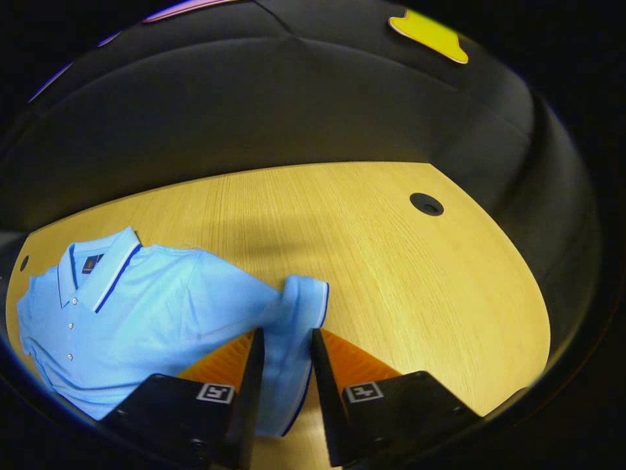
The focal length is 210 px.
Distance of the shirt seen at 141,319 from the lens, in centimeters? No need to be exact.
13 centimetres.
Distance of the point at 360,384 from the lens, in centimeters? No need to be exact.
6 centimetres.
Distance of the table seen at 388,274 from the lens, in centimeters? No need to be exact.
18 centimetres.
